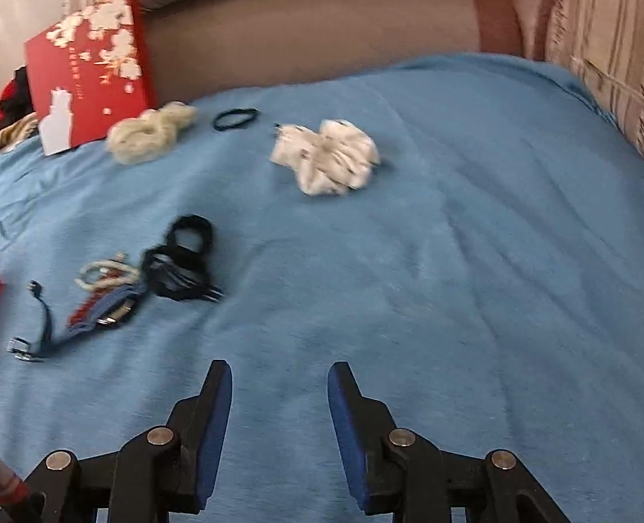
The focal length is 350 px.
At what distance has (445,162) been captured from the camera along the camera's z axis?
0.295 metres

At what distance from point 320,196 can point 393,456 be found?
0.240m

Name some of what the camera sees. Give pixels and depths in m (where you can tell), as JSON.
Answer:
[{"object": "blue cloth", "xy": [452, 258], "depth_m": 0.230}, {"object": "white scrunchie", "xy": [329, 156], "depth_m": 0.281}, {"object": "cream scrunchie", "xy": [149, 132], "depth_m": 0.380}, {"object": "red flowered box lid", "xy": [86, 60], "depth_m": 0.379}, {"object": "thin black hair tie", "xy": [235, 118]}]

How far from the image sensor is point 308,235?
0.263m

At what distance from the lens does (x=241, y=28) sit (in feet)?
1.482

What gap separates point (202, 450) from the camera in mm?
69

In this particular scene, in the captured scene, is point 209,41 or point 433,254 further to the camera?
point 209,41

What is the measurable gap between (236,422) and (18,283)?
30.0cm

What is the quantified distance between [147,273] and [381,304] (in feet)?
0.533

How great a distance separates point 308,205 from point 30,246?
1.076 feet

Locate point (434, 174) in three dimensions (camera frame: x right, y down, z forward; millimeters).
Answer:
(99, -76, 286)

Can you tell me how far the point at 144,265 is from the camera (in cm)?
22.6

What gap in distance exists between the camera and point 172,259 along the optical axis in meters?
0.239

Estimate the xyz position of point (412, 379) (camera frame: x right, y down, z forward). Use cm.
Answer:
(5.2, 6.5, 18.2)

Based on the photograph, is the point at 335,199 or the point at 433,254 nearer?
the point at 433,254

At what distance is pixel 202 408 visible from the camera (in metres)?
0.086

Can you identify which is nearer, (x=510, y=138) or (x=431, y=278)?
(x=431, y=278)

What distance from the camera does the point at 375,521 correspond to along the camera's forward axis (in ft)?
0.434
